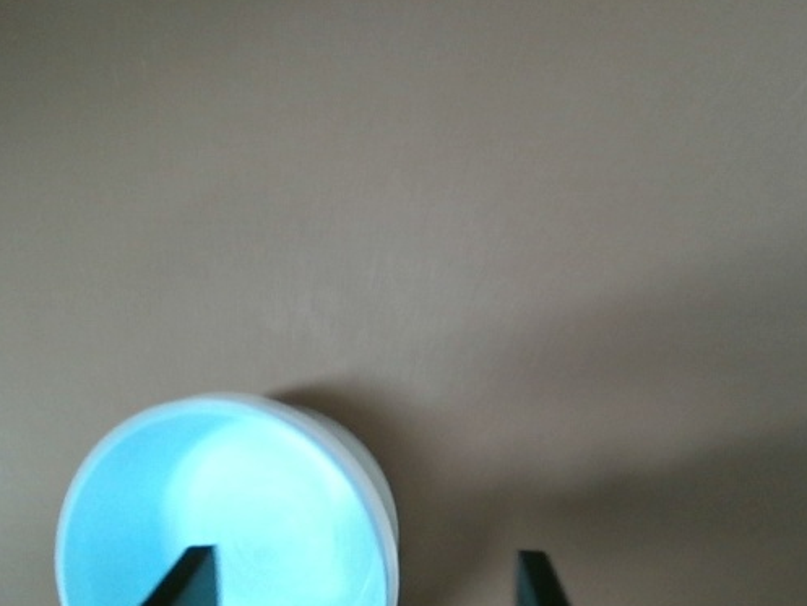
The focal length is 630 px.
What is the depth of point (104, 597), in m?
0.230
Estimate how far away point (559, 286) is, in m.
0.242
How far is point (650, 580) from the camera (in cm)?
23.9
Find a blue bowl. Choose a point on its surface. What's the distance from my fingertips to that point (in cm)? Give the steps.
Where the fingertips would meet: at (371, 572), depth ~ 16.4 cm
Blue bowl: at (263, 480), depth ~ 25.4 cm
Forward = object depth - fingertip depth = 25.4 - 16.4 = 9.0 cm
Right of the fingertips ~ -5.0 cm
Down from the fingertips ~ -0.5 cm
Straight-line distance = sqrt(forward**2 + right**2 + down**2) = sqrt(9.0**2 + (-5.0)**2 + (-0.5)**2) = 10.3 cm
